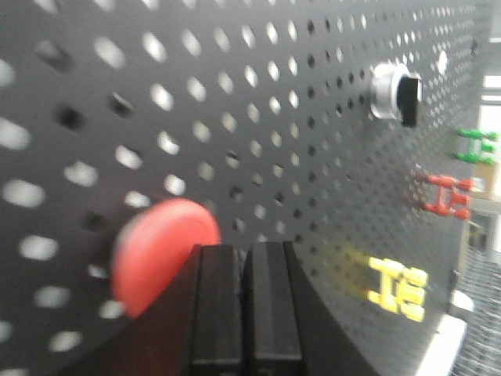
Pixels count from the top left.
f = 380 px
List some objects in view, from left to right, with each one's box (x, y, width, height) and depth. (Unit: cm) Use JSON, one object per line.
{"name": "black perforated panel", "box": [0, 0, 489, 376], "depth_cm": 16.4}
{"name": "red round button", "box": [112, 199, 109, 119], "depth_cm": 11.6}

